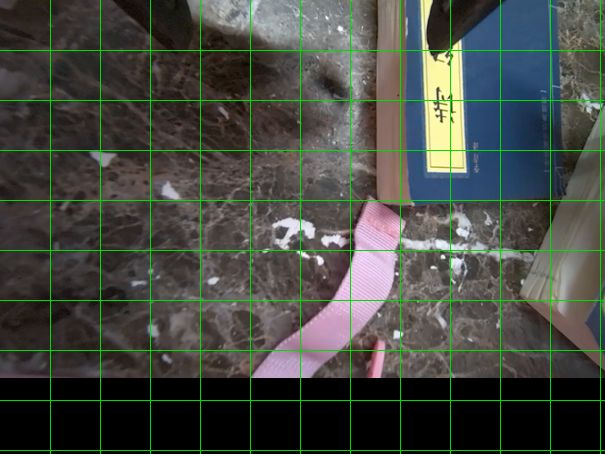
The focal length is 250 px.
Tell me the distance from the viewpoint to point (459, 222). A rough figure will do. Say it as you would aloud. Fourteen centimetres
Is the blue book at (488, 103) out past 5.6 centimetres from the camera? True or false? True
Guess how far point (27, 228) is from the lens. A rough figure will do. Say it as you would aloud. Ten centimetres
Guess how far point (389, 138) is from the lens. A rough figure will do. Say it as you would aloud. Twelve centimetres
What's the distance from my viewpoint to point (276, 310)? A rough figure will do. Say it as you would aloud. Twelve centimetres
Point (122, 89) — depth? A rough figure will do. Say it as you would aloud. Ten centimetres
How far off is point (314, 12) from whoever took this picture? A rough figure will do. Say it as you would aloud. Twelve centimetres
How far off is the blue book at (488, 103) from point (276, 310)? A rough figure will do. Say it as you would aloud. Fifteen centimetres
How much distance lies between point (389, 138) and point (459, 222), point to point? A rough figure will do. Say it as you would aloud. Seven centimetres
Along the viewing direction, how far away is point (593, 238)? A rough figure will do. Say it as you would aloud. Fourteen centimetres
